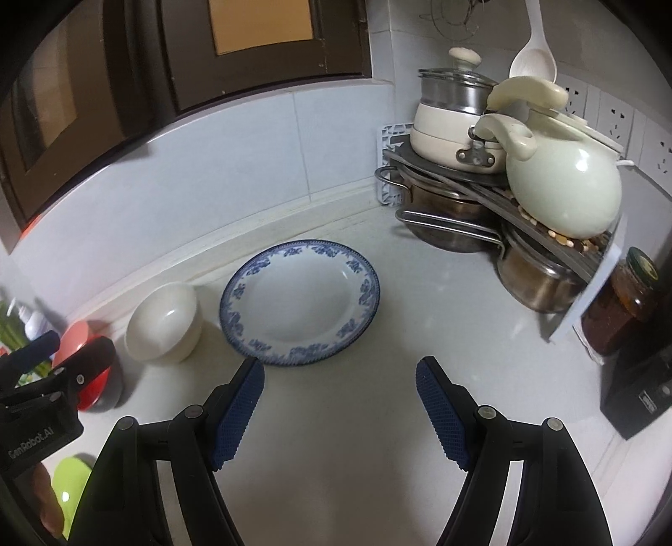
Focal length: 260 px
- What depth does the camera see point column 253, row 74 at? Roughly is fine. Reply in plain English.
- The z-distance from the camera to point column 253, row 74 is 0.29 metres.
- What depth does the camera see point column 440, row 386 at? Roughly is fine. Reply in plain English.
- The z-distance from the camera to point column 440, row 386 is 0.09 metres.
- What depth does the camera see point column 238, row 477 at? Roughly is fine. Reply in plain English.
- The z-distance from the camera to point column 238, row 477 is 0.19 metres.
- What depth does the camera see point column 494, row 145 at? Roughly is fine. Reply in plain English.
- The z-distance from the camera to point column 494, row 145 is 0.26 metres.
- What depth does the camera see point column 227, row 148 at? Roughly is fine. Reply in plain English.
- The z-distance from the camera to point column 227, row 148 is 0.30 metres.
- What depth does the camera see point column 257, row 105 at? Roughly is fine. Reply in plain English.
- The z-distance from the camera to point column 257, row 105 is 0.28 metres.
